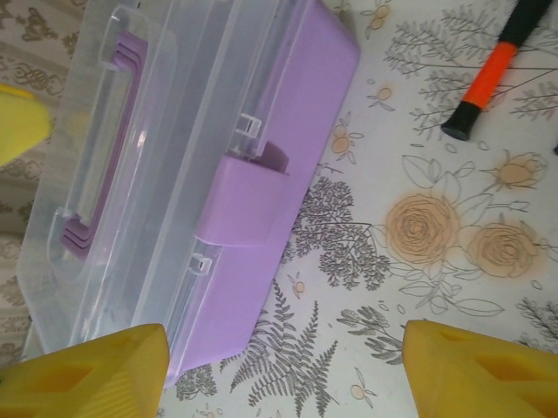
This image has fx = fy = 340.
From the viewpoint of this photo, the case at (288, 104) is 7.6 inches away.
In image space, the end effector points at the case at (288, 104) after moving up.
